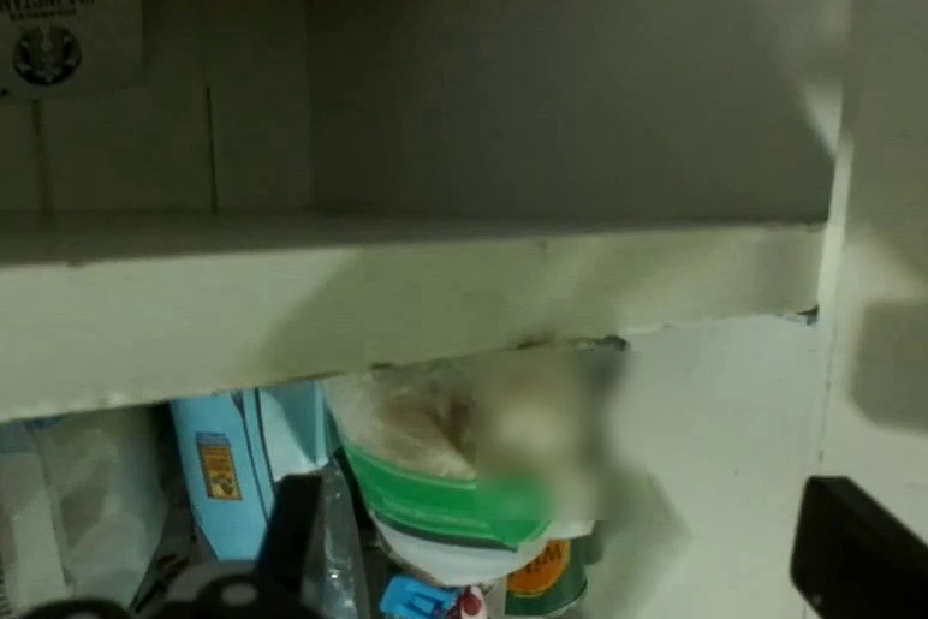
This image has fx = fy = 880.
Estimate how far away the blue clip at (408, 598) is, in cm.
22.3
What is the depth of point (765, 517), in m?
0.26
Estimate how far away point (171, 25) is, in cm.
40.4
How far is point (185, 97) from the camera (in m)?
0.42
